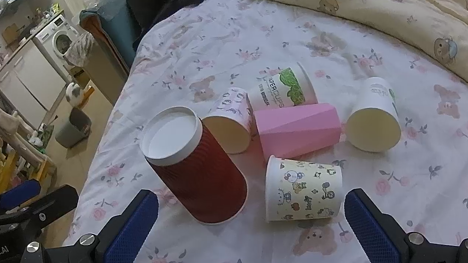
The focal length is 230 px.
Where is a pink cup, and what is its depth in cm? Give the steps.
Position in the image: (293, 131)
Edge pixels: (296, 106), (301, 154)
Span in pixels = sqrt((301 - 296)^2 + (154 - 106)^2) = 48 px
True span: about 5.6 cm
Distance = focal length * true span / span in pixels = 230 * 5.6 / 48 = 26.8 cm
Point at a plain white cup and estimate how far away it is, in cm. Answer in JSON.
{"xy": [374, 130], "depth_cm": 23.6}
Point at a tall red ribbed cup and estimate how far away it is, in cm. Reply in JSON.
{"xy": [181, 149], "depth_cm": 17.1}
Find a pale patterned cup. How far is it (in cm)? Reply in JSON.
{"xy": [300, 190], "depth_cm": 19.4}
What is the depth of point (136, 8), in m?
0.59
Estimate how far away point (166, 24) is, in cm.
64.6
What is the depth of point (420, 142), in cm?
23.7
